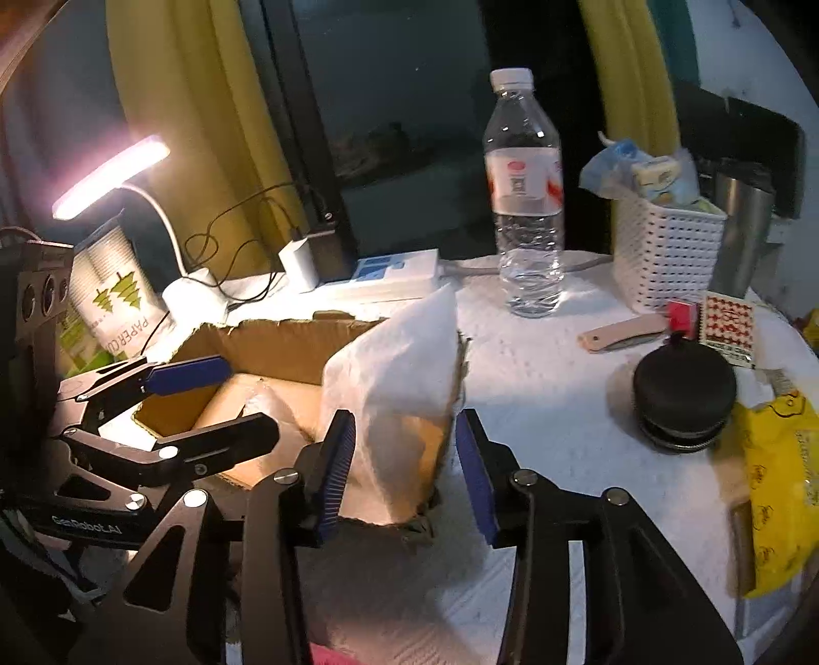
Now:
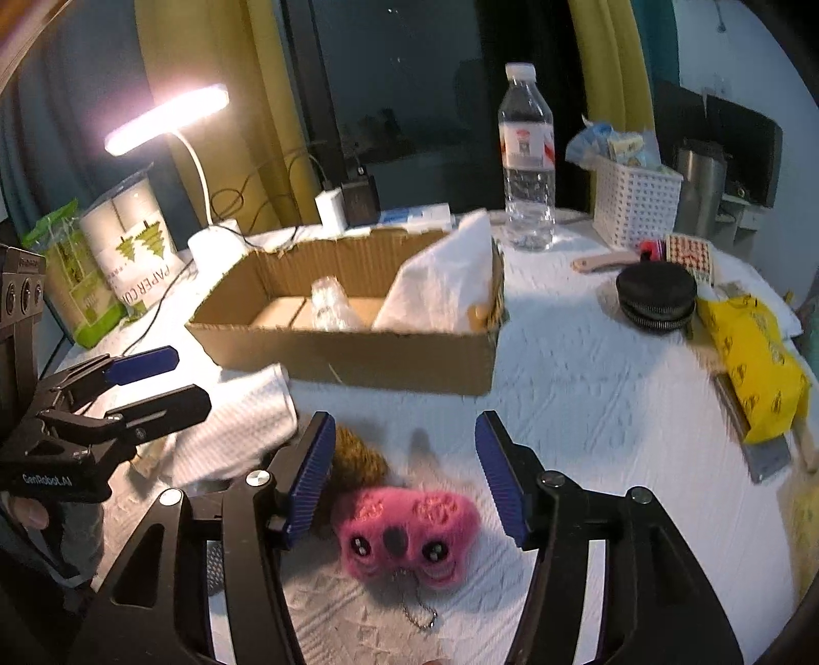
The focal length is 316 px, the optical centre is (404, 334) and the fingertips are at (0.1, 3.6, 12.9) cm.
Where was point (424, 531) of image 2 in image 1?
out of view
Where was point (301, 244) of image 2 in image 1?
[246, 322]
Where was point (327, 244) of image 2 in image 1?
[271, 326]
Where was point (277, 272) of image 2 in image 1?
[231, 348]
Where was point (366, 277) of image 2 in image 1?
[316, 362]
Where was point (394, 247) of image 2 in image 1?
[342, 335]
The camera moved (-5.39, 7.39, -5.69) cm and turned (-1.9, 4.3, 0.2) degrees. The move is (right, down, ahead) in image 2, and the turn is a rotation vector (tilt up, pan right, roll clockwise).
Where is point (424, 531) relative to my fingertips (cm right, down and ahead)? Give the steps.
Same point in image 1: out of view, so can't triangulate
Estimated depth ≈ 12.5 cm
Right of the camera ≈ 0.9 cm
Down from the camera ≈ 9.1 cm
Offset = (right, down, depth) - fingertips = (0.9, 9.1, 12.5) - (0.1, 3.6, 12.9) = (0.8, 5.5, -0.4) cm
Between the fingers? no
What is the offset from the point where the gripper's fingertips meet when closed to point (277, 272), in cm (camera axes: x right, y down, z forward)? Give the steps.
Same point in image 1: (231, 348)
Lens distortion: too large to triangulate
Estimated depth ≈ 32.7 cm
Right of the camera ≈ -14.1 cm
Down from the camera ≈ -6.9 cm
Offset = (right, down, depth) - fingertips = (-14.1, -6.9, 32.7) - (0.1, 3.6, 12.9) = (-14.2, -10.5, 19.8) cm
Between the fingers? no
